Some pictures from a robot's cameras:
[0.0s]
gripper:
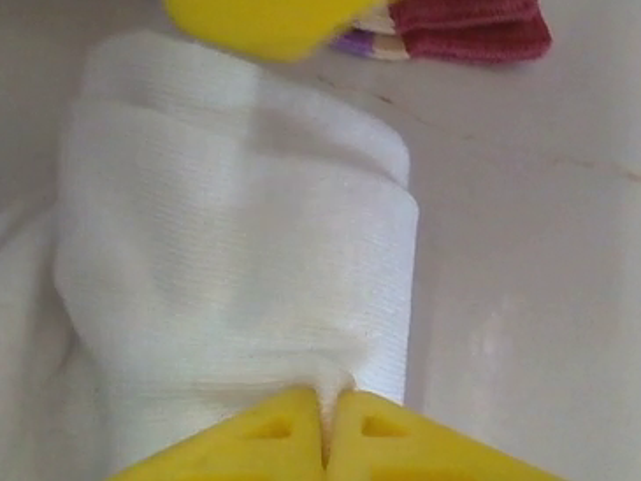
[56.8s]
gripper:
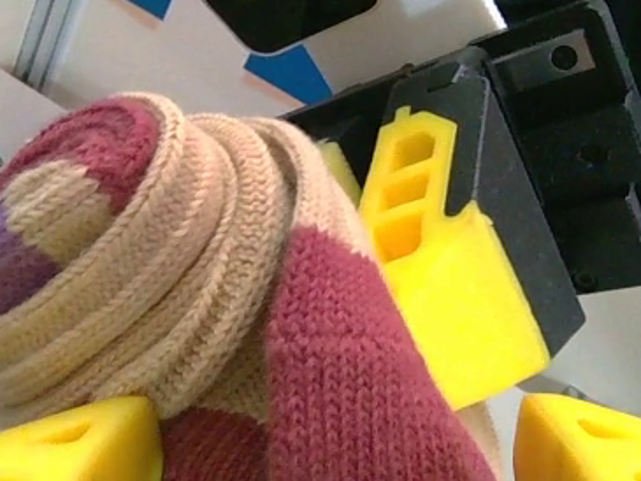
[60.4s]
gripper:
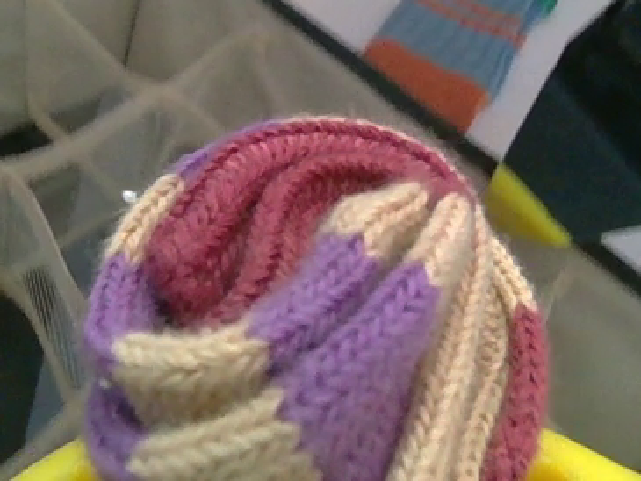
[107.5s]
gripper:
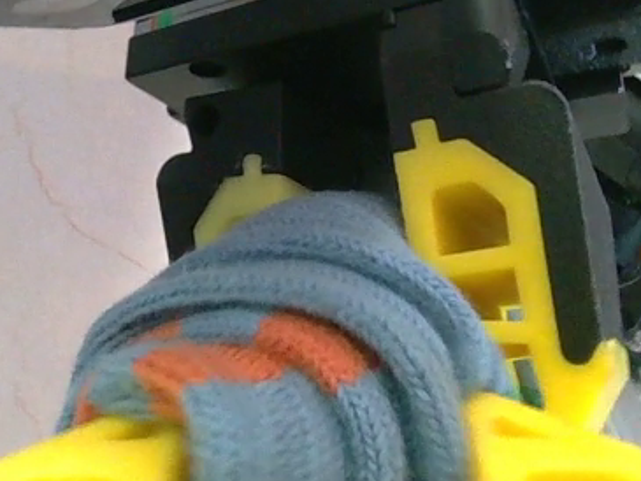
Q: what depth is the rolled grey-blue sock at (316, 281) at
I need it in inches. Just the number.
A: 3.1
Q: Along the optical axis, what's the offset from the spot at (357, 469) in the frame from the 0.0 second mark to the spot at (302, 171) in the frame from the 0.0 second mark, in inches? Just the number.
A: 1.0
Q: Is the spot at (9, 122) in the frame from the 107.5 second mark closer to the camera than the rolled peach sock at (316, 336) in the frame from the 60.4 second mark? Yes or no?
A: no
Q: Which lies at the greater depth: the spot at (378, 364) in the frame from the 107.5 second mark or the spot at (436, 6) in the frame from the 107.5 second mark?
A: spot at (436, 6) in the frame from the 107.5 second mark
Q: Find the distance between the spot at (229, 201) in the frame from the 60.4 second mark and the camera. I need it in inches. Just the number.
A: 2.5
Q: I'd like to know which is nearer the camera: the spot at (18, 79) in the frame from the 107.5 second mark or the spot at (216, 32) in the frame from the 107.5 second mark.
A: spot at (216, 32) in the frame from the 107.5 second mark
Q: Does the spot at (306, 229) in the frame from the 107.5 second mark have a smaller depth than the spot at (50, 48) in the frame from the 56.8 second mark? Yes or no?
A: yes
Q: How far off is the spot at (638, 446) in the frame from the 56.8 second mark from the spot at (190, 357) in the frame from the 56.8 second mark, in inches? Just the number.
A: 2.1
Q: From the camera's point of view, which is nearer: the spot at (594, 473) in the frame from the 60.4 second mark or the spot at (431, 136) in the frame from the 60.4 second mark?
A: spot at (594, 473) in the frame from the 60.4 second mark
